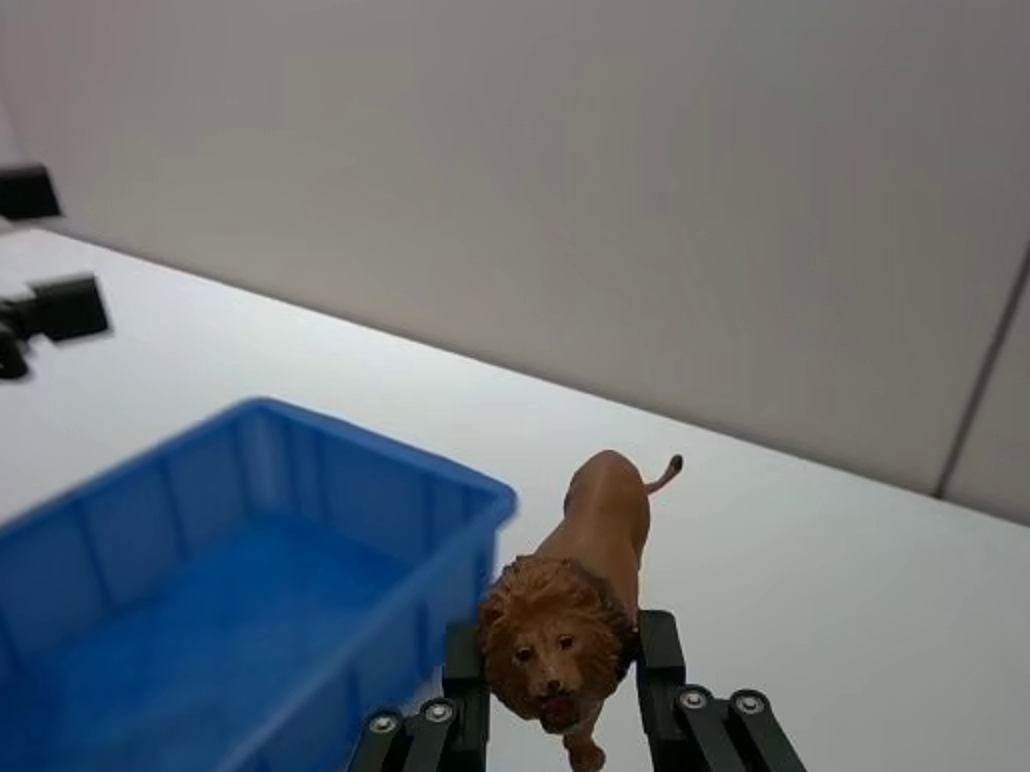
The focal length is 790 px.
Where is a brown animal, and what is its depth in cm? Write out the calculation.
Pixel: (563, 611)
Opposite edges: (499, 582), (636, 617)
Size in pixels = sqrt((636 - 499)^2 + (617 - 582)^2) = 141 px
Real size ≈ 2.9 cm
Distance from the camera = focal length * real size / size in pixels = 790 * 2.9 / 141 = 16.2 cm
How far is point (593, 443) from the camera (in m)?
0.55
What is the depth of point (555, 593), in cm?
15.6
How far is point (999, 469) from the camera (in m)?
0.48
